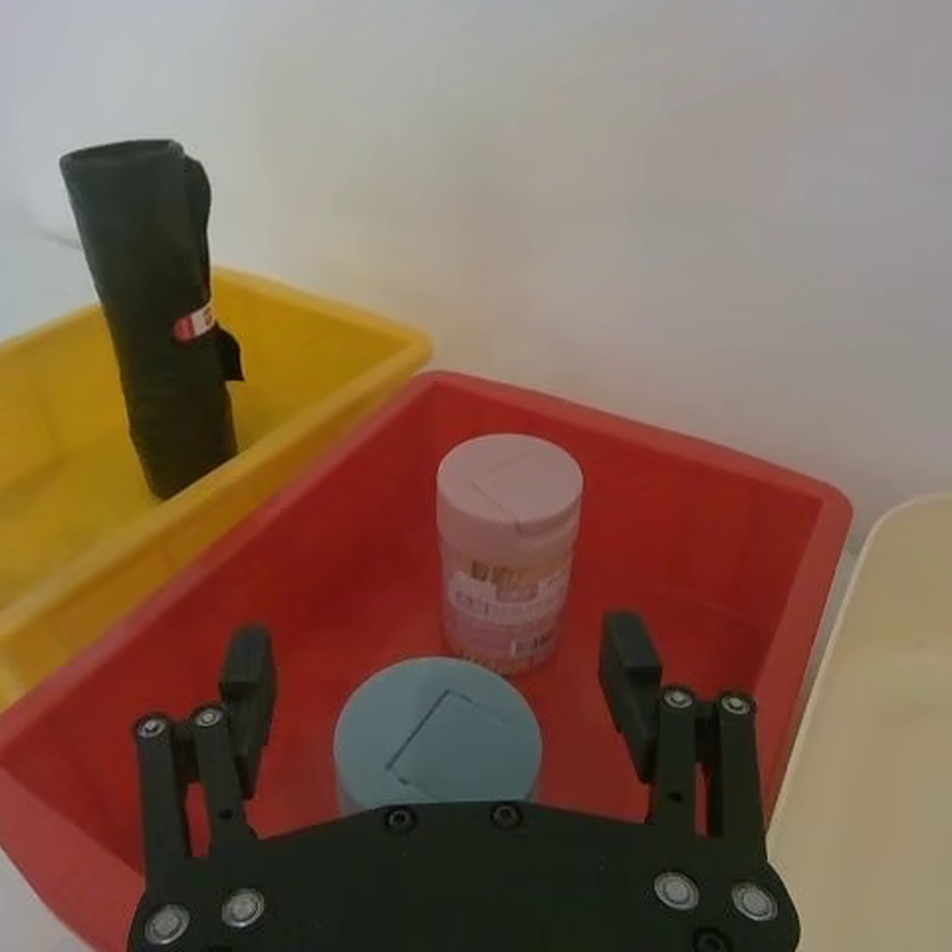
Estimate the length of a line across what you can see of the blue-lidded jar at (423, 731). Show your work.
Actual size ~ 4.8 cm
Opposite edges: (334, 738), (538, 724)
Size in pixels = sqrt((538 - 334)**2 + (738 - 724)**2) = 204 px
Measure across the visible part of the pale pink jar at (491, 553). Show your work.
Actual size ~ 4.5 cm
Opposite edges: (439, 553), (574, 553)
Size in pixels = 574 - 439 = 135 px
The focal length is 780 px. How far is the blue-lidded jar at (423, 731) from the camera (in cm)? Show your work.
Distance from the camera = focal length * actual size / size in pixels = 780 * 4.8 / 204 = 18.4 cm
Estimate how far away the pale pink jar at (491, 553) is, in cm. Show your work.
Distance from the camera = focal length * actual size / size in pixels = 780 * 4.5 / 135 = 26.0 cm
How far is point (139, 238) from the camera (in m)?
0.31
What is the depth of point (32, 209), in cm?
67.7
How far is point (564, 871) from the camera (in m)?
0.10
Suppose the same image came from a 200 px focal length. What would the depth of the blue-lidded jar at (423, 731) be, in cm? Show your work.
Distance from the camera = focal length * actual size / size in pixels = 200 * 4.8 / 204 = 4.7 cm
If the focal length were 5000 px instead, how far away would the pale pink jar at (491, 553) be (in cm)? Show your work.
Distance from the camera = focal length * actual size / size in pixels = 5000 * 4.5 / 135 = 166.7 cm
